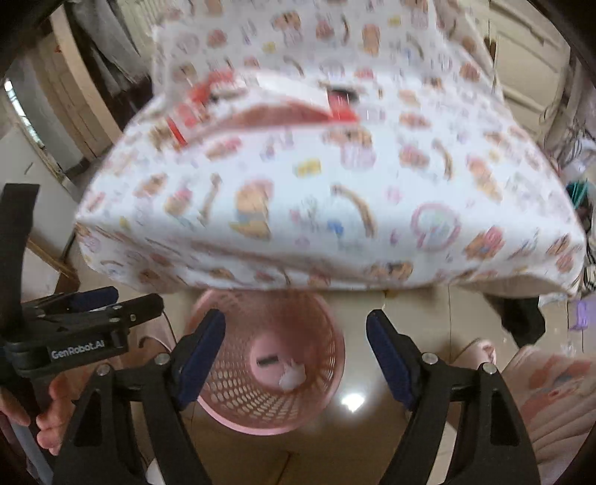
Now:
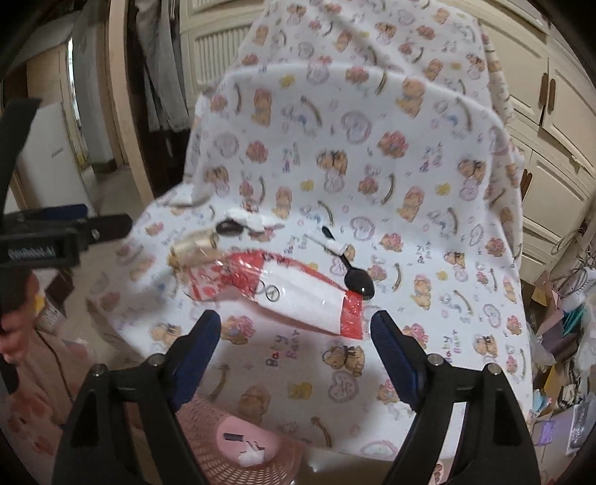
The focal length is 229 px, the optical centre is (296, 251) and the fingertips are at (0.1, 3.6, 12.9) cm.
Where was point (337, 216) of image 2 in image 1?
[305, 65]
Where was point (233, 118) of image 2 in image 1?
[189, 20]
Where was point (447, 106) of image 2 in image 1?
out of view
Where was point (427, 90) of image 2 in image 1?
out of view
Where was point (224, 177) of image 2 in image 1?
[191, 71]
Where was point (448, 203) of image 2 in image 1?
[404, 33]
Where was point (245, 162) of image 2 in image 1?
[208, 51]
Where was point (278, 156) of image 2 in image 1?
[236, 35]
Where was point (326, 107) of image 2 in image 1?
out of view
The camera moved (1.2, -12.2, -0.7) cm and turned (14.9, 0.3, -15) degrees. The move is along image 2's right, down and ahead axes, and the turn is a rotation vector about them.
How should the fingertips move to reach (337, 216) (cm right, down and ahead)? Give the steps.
Match in image 1: (305, 65)
Lens distortion: too large to triangulate
Estimated depth: about 29.3 cm
Right of the camera: about 5.4 cm
Down from the camera: about -4.6 cm
Offset = (right, down, depth) - fingertips = (5.4, -4.6, 29.3) - (0.1, 3.6, 12.9) = (5.3, -8.2, 16.4) cm
Is that point where the fingertips would close? no
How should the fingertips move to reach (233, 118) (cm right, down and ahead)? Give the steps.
Match in image 1: (189, 20)
Lens distortion: too large to triangulate
Estimated depth: about 24.3 cm
Right of the camera: about -7.8 cm
Down from the camera: about -16.7 cm
Offset = (right, down, depth) - fingertips = (-7.8, -16.7, 24.3) - (0.1, 3.6, 12.9) = (-7.9, -20.3, 11.4) cm
Is that point where the fingertips would close? no
